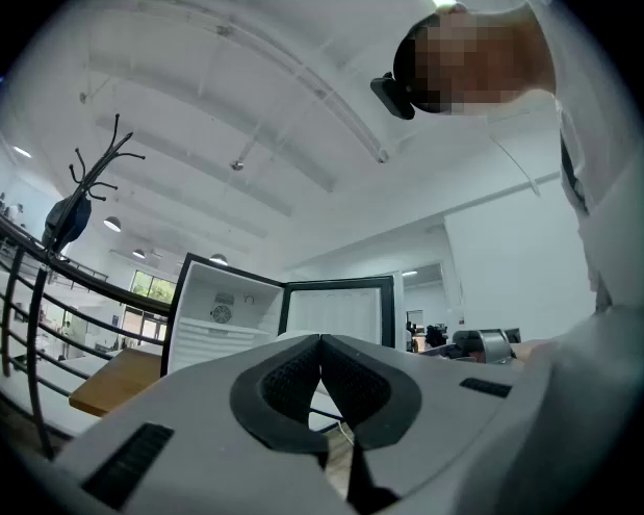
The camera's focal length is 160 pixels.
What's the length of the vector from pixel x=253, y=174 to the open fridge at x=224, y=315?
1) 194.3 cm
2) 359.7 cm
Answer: 2)
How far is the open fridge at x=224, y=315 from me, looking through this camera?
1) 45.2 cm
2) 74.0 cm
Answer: 2)
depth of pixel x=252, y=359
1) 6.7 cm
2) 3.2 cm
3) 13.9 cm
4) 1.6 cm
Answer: 1)
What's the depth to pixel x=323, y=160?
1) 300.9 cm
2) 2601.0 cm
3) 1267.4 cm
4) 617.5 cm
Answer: 1)
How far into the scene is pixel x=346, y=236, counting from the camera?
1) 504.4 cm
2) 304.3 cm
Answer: 2)
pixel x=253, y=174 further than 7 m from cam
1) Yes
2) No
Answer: 2)
